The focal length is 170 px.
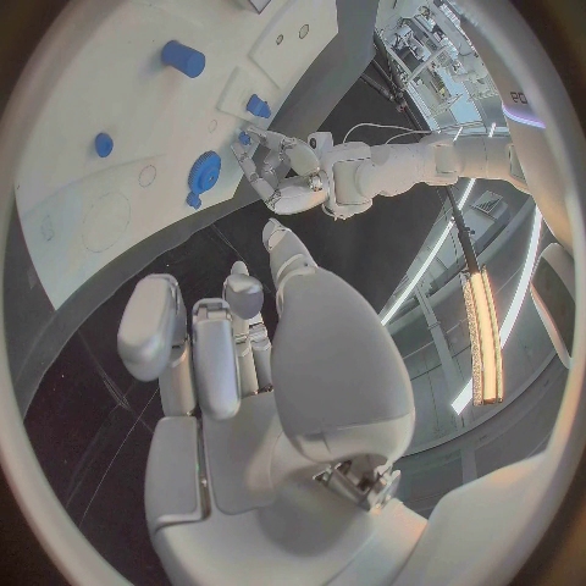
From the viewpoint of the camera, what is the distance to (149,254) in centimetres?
22.2

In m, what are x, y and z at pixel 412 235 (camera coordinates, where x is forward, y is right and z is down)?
(0.864, 0.814, -0.297)

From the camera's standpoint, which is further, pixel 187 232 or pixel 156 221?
pixel 187 232

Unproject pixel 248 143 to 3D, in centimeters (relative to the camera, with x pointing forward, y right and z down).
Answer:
(22.5, -6.4, -19.6)

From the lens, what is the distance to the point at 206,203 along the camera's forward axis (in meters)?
0.30

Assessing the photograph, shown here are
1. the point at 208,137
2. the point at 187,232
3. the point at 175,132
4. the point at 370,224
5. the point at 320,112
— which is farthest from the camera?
the point at 370,224

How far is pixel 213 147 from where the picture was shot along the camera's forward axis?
7.84 inches

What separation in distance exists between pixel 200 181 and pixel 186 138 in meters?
0.07

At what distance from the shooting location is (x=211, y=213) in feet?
1.16

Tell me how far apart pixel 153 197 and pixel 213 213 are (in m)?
0.21

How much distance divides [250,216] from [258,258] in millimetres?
187

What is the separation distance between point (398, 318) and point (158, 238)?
3318 mm

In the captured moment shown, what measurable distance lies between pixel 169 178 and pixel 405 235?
1166 mm

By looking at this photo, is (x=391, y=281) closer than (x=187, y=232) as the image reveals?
No

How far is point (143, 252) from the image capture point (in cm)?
20.2

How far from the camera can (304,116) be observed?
378mm

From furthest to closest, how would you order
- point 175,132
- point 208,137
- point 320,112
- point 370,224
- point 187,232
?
point 370,224, point 320,112, point 187,232, point 208,137, point 175,132

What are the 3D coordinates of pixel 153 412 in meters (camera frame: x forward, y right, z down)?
(0.463, -0.539, 0.388)

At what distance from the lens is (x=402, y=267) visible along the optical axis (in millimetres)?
959

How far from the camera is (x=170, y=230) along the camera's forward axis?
0.24m

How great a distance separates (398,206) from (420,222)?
20.7cm

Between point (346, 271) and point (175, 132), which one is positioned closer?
point (175, 132)

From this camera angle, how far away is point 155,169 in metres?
0.14
